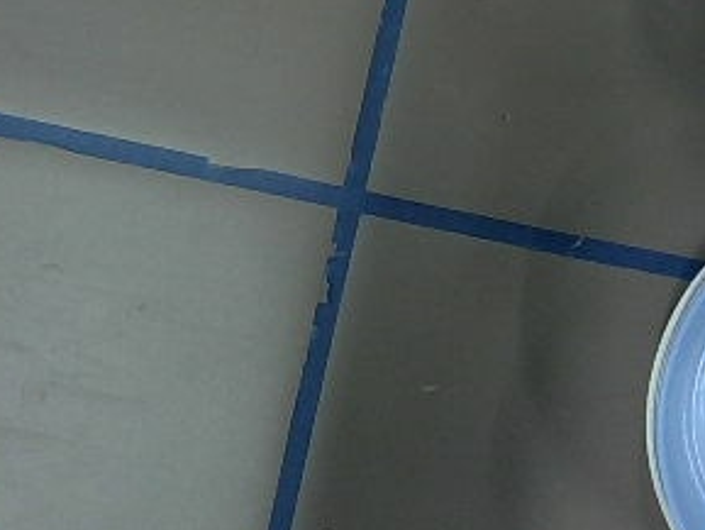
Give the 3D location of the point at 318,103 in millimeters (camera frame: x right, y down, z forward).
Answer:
(-15, -69, 482)

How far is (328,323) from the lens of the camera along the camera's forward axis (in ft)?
1.620

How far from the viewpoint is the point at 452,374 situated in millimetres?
499

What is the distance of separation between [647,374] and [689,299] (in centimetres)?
4.6

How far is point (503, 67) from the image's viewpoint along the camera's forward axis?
48.4cm

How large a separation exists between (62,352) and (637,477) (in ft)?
0.846

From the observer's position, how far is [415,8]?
47.9 cm

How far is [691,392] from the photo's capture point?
494 millimetres

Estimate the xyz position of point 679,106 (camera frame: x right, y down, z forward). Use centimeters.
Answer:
(14.3, -7.0, 49.0)

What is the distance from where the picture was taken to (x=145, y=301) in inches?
19.27

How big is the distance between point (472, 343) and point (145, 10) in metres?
0.201

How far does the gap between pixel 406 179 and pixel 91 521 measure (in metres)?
0.201

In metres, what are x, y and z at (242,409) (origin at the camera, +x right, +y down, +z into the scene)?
(-0.047, 0.062, 0.497)

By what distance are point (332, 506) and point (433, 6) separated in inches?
8.74

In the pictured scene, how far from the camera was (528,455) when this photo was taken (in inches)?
19.90

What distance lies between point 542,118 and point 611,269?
0.073m

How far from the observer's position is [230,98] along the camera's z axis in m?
0.480

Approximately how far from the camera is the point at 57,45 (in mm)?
475
